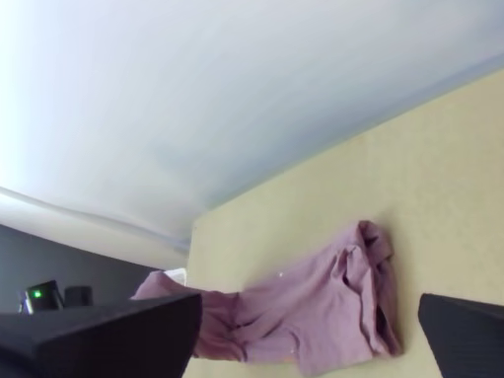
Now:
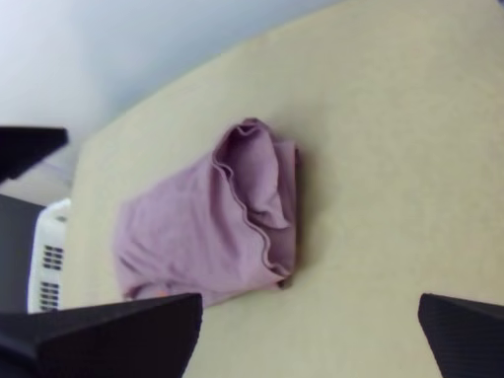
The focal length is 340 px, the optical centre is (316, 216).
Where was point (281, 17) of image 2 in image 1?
[369, 109]
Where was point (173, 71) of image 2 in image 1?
[275, 158]
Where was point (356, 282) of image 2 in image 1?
hidden
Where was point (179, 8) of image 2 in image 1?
[275, 107]
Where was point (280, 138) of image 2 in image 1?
[385, 233]
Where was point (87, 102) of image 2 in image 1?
[193, 183]
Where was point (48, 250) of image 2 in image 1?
hidden
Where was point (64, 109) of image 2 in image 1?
[171, 188]
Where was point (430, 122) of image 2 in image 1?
out of view
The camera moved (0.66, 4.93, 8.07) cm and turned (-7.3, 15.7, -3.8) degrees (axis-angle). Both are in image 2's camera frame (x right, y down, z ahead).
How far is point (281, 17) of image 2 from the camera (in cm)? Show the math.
In image 1: (369, 109)
Lens distortion: too large to triangulate
Estimated depth ≈ 43.0 cm
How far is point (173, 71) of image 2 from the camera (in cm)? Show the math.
In image 1: (275, 158)
Lens distortion: too large to triangulate
Estimated depth ≈ 54.1 cm
